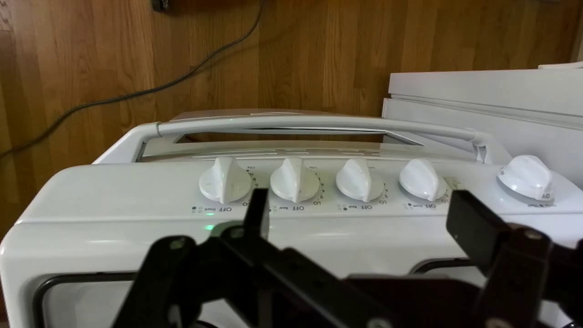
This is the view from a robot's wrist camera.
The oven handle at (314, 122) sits 45 cm from the camera.
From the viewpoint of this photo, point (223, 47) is 114 cm away.
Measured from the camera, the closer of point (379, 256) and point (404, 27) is point (379, 256).
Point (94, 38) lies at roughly 107 cm from the camera.
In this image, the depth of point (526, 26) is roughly 131 cm.
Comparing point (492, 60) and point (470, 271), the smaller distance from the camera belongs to point (470, 271).
